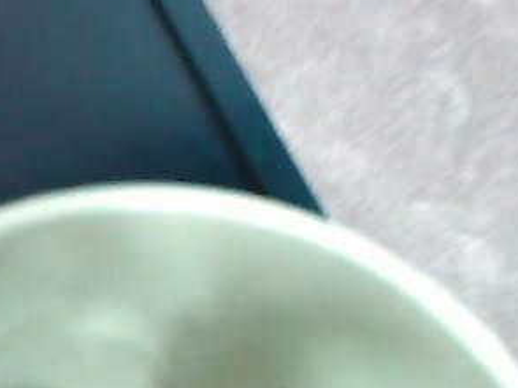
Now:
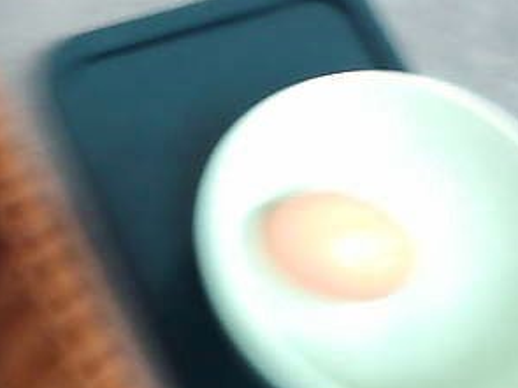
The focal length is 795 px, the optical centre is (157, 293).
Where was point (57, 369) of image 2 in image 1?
out of view
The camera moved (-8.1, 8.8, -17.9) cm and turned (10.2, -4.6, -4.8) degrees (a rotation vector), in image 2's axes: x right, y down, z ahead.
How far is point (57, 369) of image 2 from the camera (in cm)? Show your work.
Same point in image 1: out of view, so can't triangulate
Estimated depth ≈ 25.1 cm
